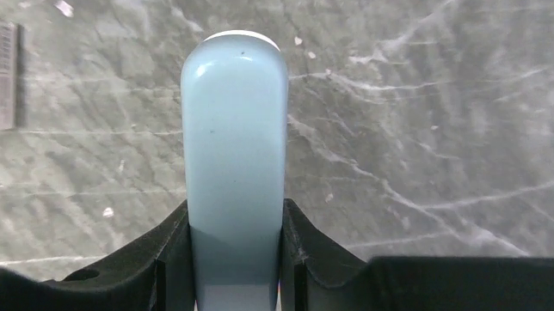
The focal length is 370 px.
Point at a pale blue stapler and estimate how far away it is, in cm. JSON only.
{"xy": [235, 137], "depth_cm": 9.9}
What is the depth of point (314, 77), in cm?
21.0
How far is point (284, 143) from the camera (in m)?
0.102
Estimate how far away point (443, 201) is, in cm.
23.6
